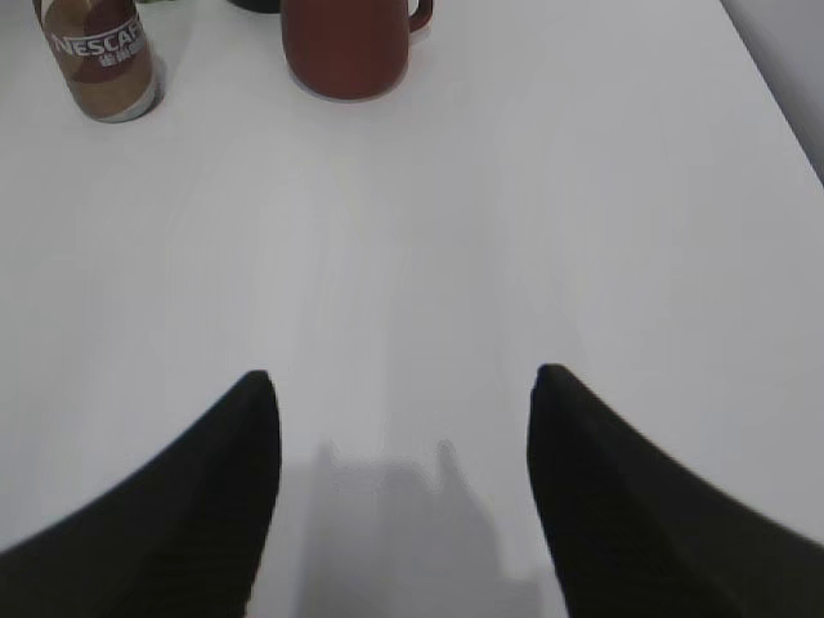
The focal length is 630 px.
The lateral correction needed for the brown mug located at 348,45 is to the left.
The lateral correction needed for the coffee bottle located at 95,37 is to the left.
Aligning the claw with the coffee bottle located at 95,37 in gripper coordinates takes 15.4 cm left and 5.4 cm up.
